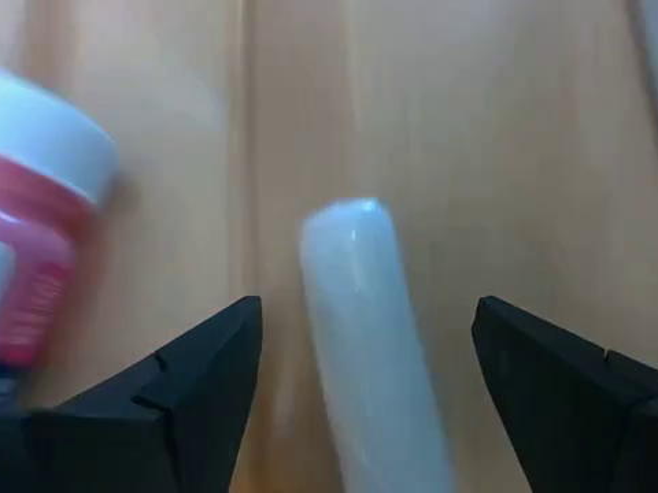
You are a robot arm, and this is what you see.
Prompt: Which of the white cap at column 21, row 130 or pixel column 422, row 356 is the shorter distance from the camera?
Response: white cap at column 21, row 130

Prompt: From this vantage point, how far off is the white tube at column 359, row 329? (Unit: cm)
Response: 11.6

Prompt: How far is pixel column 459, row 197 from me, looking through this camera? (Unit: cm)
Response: 13.5

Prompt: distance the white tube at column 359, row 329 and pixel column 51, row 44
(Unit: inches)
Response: 5.0

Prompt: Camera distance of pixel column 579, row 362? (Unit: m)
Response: 0.070

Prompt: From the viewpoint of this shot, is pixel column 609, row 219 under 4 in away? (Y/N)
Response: N

